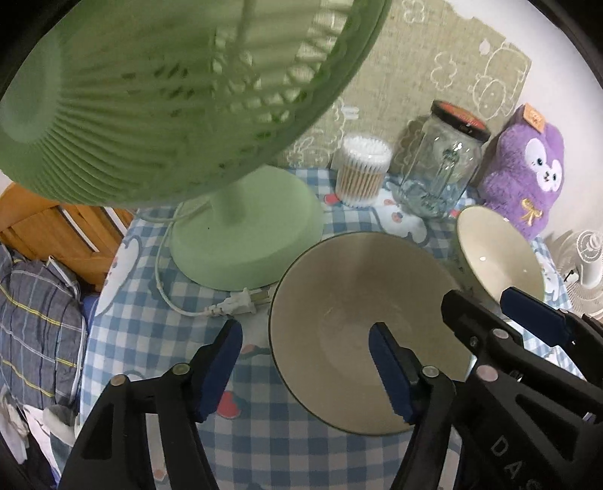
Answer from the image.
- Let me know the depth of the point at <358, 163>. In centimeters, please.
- The point at <358, 163> sits about 21.5 centimeters away.
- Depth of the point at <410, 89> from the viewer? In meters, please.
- 0.197 meters from the camera.
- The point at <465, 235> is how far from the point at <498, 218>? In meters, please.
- It comes to 0.059 meters.
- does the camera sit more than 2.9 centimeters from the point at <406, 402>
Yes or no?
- yes
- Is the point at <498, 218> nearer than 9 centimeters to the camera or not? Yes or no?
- no
